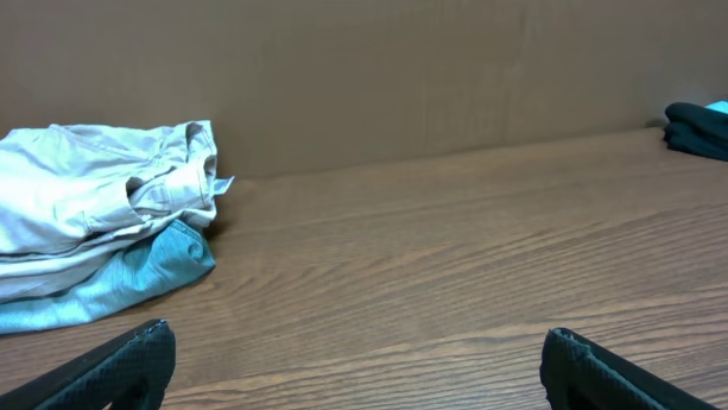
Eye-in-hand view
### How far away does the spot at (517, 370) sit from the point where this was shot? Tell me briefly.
Looking through the camera, the spot at (517, 370) is about 0.284 metres away.

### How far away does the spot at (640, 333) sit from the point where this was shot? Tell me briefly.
Looking through the camera, the spot at (640, 333) is about 0.307 metres away.

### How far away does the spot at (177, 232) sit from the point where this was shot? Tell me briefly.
Looking through the camera, the spot at (177, 232) is about 0.369 metres away.

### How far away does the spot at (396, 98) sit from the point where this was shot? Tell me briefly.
Looking through the camera, the spot at (396, 98) is about 0.586 metres away.

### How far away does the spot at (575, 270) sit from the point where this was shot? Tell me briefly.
Looking through the camera, the spot at (575, 270) is about 0.378 metres away.

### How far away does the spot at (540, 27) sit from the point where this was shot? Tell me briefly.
Looking through the camera, the spot at (540, 27) is about 0.581 metres away.

